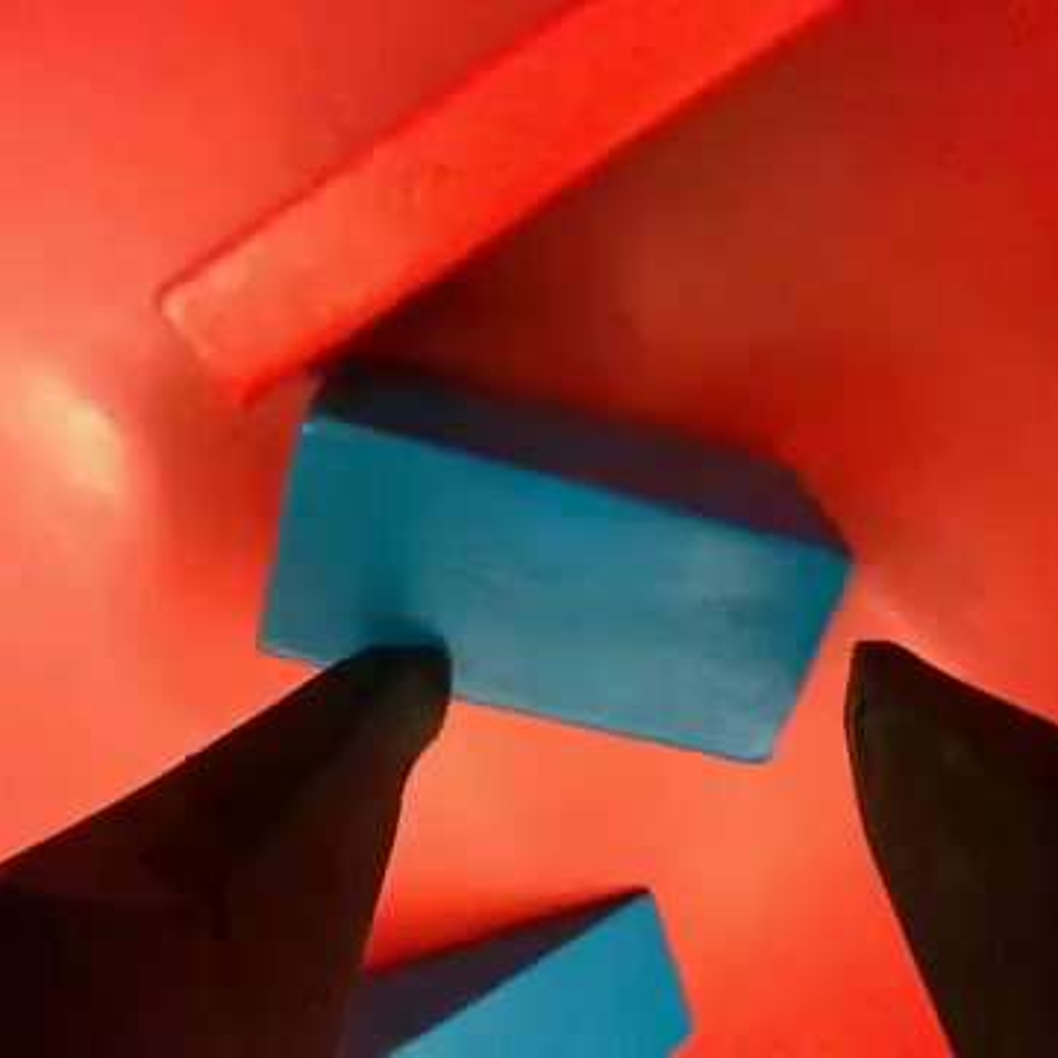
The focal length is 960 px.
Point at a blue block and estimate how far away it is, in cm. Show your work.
Position in the image: (615, 559)
Endpoints: (286, 504), (825, 625)
Apparent size = √((825 − 286)² + (625 − 504)²) = 552 px
Real size ≈ 6.2 cm
Depth = focal length × real size ÷ apparent size = 960 × 6.2 ÷ 552 = 10.8 cm
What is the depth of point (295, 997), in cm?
7.1
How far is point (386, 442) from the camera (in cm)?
10.2
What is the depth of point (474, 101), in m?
0.092
